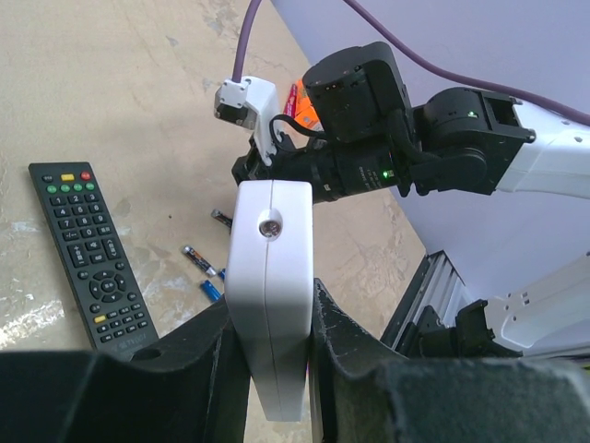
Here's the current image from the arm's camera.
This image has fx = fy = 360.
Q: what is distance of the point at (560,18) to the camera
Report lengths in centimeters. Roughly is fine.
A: about 57 centimeters
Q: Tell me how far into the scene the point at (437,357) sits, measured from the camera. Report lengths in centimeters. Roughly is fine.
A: about 55 centimeters
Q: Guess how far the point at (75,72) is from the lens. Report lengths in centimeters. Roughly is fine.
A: about 37 centimeters
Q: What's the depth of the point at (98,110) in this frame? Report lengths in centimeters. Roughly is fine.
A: about 37 centimeters
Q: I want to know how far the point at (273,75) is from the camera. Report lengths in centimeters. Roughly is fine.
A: about 63 centimeters
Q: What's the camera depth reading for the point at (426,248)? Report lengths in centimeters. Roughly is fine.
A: about 84 centimeters
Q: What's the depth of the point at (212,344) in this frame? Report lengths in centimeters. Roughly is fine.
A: about 8 centimeters
